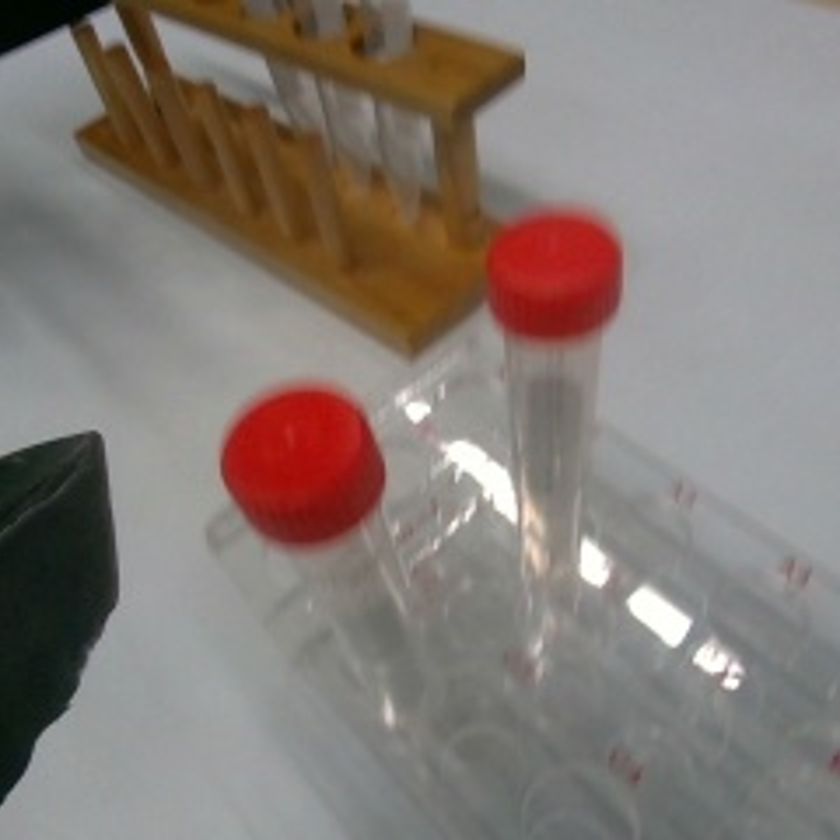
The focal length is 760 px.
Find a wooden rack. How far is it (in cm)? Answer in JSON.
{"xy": [190, 145], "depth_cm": 31.6}
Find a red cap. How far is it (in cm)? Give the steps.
Location: (558, 253)
Endpoints: (488, 274), (621, 274)
Size in pixels = 621 − 488 = 133 px
Physical size ≈ 2.0 cm
Depth = focal length × physical size ÷ size in pixels = 760 × 2.0 ÷ 133 = 11.4 cm
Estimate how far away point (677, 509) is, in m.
0.15
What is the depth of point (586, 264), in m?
0.11
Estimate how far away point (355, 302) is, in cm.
28.0
